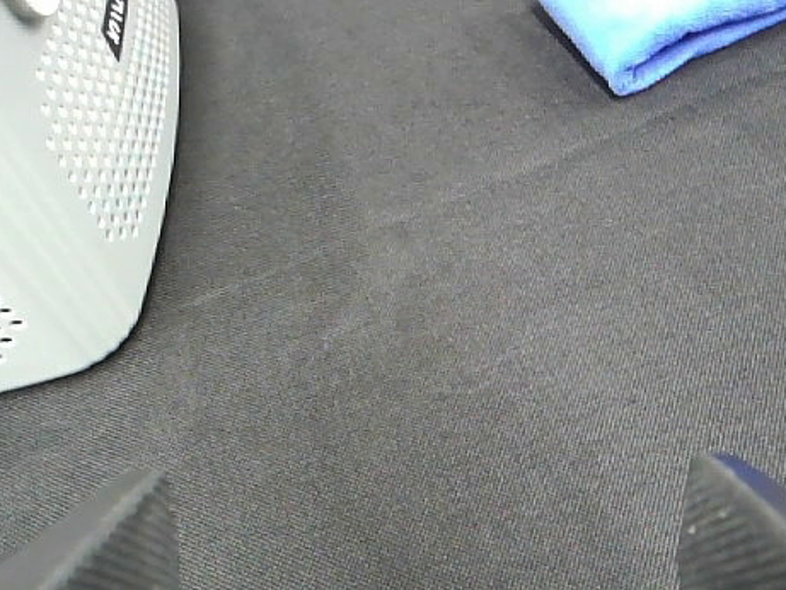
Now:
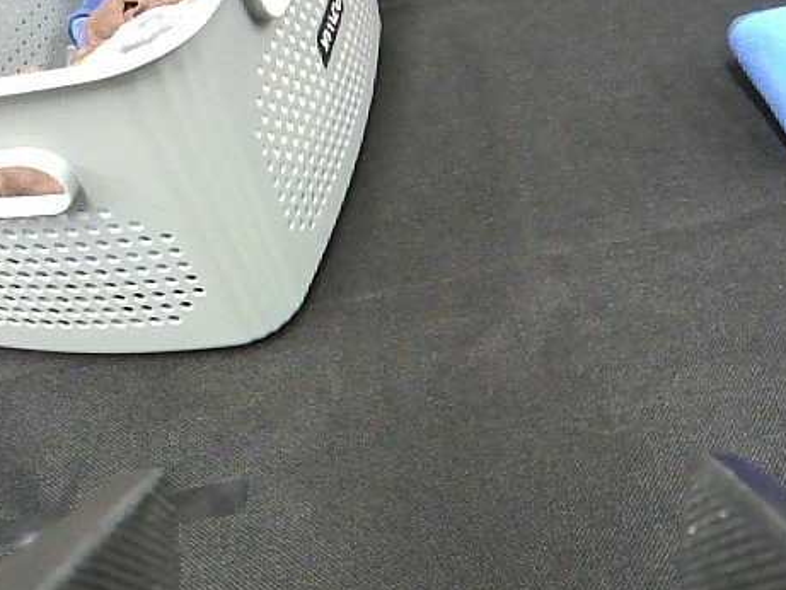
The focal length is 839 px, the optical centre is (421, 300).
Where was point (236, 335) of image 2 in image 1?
[70, 362]
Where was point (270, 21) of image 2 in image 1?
[41, 20]
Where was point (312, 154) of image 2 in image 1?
[120, 156]
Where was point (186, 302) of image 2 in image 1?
[5, 338]
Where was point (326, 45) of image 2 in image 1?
[115, 36]
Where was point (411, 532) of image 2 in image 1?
[292, 531]
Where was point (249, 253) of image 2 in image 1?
[67, 273]
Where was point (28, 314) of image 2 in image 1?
out of view
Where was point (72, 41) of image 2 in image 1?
out of view
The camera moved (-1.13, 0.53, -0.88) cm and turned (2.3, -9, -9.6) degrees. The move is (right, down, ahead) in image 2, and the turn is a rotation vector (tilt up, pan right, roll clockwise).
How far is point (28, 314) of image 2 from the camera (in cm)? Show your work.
In image 1: out of view, so can't triangulate
Estimated depth ≈ 43.6 cm
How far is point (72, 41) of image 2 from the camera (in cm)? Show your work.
In image 1: out of view, so can't triangulate
Estimated depth ≈ 59.5 cm
